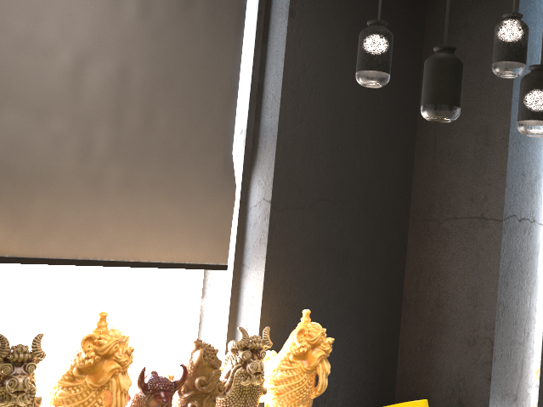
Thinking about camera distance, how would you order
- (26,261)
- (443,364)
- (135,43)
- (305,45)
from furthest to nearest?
(443,364), (305,45), (135,43), (26,261)

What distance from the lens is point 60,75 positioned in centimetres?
348

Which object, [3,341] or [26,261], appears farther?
[26,261]

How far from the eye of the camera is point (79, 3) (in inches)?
138

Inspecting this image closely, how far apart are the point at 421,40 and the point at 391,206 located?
3.54 ft

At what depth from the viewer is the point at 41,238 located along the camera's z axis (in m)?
3.46

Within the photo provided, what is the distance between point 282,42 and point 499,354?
2093mm

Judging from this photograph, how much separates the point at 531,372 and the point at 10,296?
9.53 feet

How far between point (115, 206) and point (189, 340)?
3.40ft

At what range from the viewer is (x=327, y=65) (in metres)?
4.20

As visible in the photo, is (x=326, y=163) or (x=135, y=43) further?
(x=326, y=163)

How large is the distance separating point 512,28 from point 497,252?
177cm

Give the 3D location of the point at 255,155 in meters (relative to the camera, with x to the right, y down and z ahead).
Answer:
(-0.09, -0.26, 4.14)

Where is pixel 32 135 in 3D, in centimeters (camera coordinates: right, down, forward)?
(-107, -31, 341)

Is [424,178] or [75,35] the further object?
[424,178]

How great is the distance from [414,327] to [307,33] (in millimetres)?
1881

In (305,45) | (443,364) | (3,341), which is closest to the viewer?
(3,341)

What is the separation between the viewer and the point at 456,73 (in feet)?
7.44

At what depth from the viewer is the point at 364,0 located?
435 cm

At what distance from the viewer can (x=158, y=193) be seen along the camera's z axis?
3.81 m

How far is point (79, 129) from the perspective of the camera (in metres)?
3.55

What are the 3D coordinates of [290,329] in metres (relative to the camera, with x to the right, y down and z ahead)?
(0.10, 0.68, 4.11)

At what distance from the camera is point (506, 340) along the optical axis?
4.20 metres
